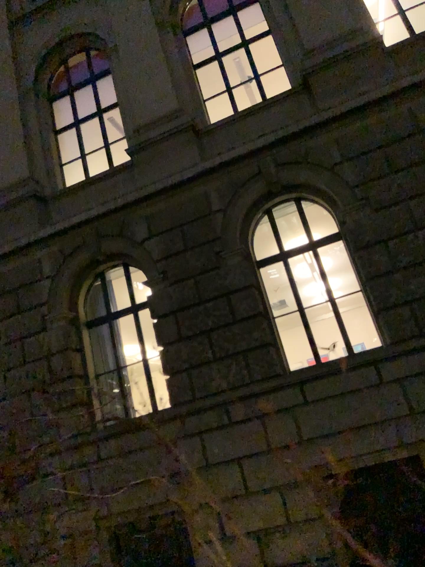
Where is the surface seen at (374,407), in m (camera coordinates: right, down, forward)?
(0.44, 0.35, 1.27)

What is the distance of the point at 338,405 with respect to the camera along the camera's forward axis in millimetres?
1160

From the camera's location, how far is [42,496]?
54.8 inches

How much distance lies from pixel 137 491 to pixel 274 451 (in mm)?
558

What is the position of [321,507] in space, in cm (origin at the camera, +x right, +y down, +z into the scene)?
(22, 47, 96)

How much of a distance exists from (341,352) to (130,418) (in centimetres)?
67

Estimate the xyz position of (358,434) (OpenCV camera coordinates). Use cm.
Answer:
(28, 30, 90)

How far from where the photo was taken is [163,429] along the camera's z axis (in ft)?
4.37

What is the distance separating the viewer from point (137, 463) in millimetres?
1434

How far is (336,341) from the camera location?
1.46m

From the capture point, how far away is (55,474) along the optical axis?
1.40 meters

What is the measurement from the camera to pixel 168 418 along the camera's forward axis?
133 cm

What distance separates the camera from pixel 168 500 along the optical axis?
4.72ft

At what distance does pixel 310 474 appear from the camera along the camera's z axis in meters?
0.97
